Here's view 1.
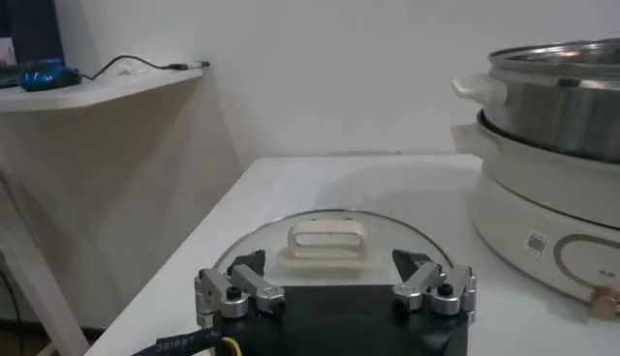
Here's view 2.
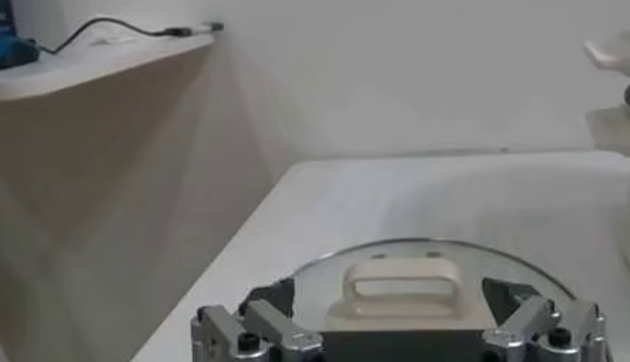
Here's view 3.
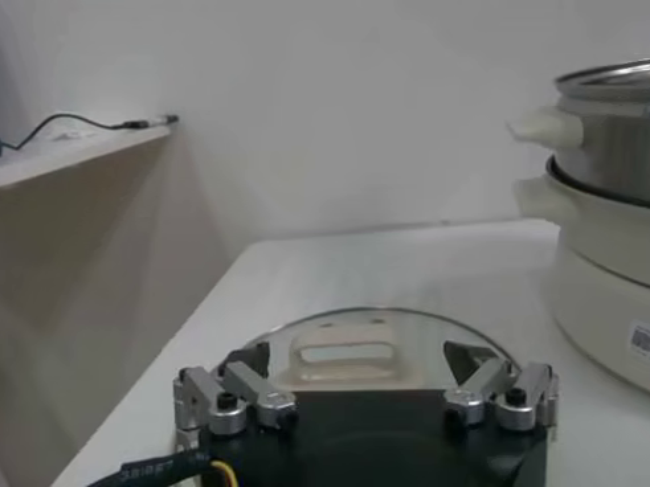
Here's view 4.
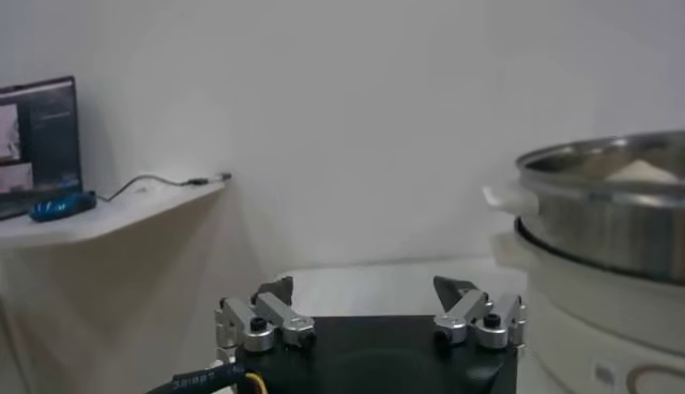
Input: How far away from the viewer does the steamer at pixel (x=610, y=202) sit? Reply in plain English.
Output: Seen from the camera, the steamer at pixel (x=610, y=202) lies at a depth of 25.9 centimetres.
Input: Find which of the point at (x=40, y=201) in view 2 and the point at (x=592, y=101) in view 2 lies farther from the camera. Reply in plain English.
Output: In terms of distance to the camera, between the point at (x=40, y=201) in view 2 and the point at (x=592, y=101) in view 2 the larger belongs to the point at (x=40, y=201) in view 2.
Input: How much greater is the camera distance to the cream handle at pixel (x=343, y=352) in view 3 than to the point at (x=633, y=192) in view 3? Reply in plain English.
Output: The depth gap between the point at (x=633, y=192) in view 3 and the farther cream handle at pixel (x=343, y=352) in view 3 is 5.7 centimetres.
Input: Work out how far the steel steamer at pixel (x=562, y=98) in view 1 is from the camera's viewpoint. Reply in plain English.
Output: The distance from the camera to the steel steamer at pixel (x=562, y=98) in view 1 is 25.9 centimetres.
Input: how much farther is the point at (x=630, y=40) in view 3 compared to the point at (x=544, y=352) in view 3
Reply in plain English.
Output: The offset in depth of the point at (x=630, y=40) in view 3 relative to the point at (x=544, y=352) in view 3 is 18.8 centimetres.
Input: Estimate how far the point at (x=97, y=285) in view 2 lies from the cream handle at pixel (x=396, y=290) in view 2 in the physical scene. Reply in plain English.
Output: Measured point to point, the cream handle at pixel (x=396, y=290) in view 2 and the point at (x=97, y=285) in view 2 are 81.7 centimetres apart.
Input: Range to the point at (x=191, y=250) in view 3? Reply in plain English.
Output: Seen from the camera, the point at (x=191, y=250) in view 3 lies at a depth of 77.8 centimetres.
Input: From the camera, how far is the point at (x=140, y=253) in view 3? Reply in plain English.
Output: The point at (x=140, y=253) in view 3 sits 79.4 centimetres from the camera.
